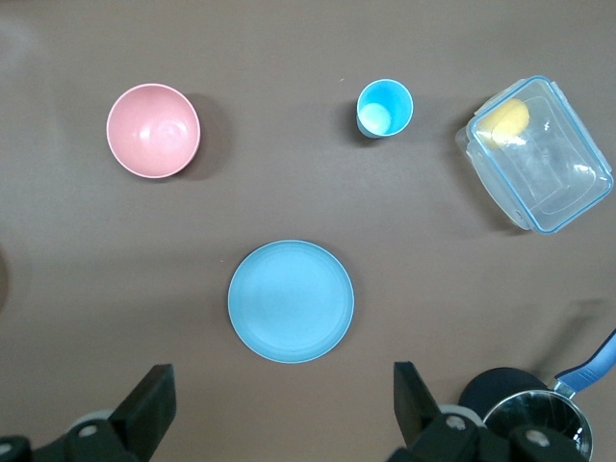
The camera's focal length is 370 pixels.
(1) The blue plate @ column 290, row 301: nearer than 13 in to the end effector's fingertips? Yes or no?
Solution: No.
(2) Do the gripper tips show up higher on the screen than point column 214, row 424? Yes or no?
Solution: Yes.
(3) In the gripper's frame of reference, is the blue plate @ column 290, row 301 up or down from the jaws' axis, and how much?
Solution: Down by 4.1 in.
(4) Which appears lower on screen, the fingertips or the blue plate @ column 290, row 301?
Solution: The fingertips.
